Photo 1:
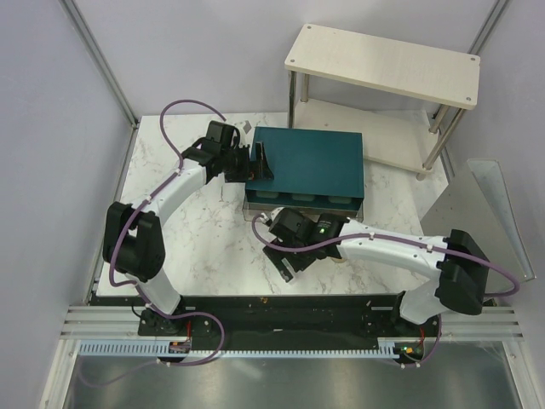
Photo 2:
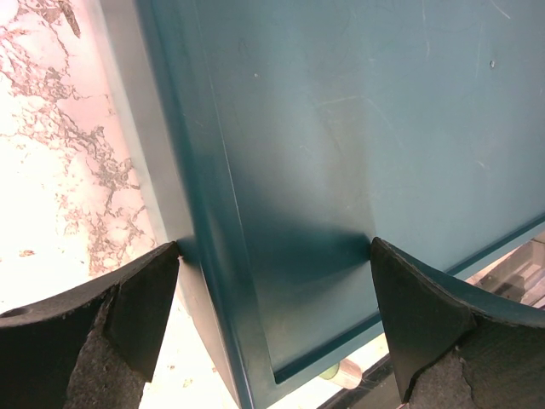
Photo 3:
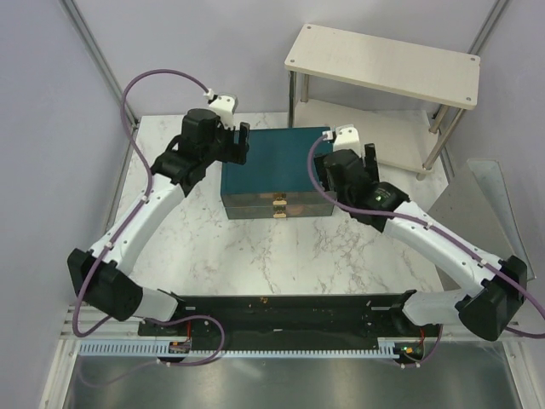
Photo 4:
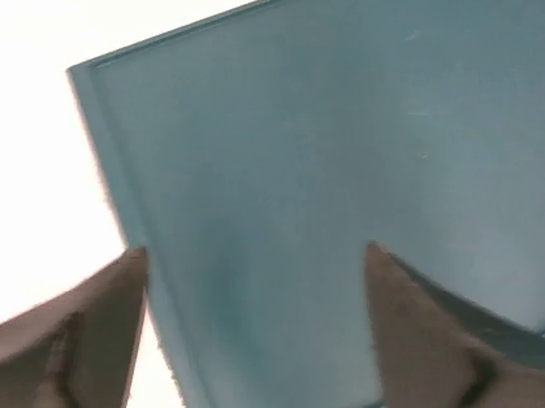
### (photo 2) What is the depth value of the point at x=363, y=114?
13.0 cm

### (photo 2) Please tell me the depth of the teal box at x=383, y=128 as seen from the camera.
13.6 cm

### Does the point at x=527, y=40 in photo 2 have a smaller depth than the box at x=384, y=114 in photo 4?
yes

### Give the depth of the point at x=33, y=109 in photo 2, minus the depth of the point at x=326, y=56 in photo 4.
-7.4 cm

